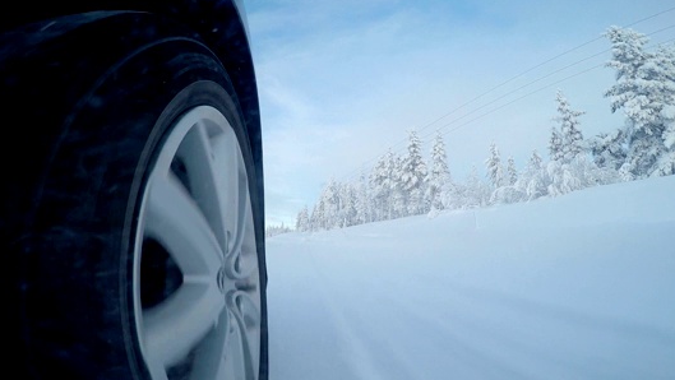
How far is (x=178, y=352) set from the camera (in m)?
0.83

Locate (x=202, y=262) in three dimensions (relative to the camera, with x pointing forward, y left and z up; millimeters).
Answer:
(997, 394, -210)

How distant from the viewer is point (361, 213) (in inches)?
2216

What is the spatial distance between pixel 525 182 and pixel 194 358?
128ft

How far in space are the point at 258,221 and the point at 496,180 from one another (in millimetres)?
48650

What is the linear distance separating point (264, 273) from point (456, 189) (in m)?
41.1

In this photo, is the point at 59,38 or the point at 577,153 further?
the point at 577,153

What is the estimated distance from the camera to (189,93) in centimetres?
90

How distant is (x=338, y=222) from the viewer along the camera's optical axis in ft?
194

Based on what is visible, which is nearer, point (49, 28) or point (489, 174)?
point (49, 28)

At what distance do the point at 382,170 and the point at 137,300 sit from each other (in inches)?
1739

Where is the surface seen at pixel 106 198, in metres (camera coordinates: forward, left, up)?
(0.60, 0.41, -0.02)

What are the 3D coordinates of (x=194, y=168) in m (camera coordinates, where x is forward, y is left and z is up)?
(1.01, 0.42, 0.06)

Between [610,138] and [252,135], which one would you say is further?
[610,138]

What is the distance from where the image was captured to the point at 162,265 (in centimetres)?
96

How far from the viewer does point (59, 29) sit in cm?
55

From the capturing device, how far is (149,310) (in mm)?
809

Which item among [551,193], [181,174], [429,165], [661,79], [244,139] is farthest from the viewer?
[429,165]

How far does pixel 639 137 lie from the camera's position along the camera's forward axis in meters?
22.4

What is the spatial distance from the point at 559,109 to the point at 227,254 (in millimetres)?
37515

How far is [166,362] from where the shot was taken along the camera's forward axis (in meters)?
0.77

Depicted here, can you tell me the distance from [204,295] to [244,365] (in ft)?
1.15

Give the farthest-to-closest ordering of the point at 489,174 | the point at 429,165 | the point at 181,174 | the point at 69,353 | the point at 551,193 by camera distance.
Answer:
the point at 489,174
the point at 429,165
the point at 551,193
the point at 181,174
the point at 69,353
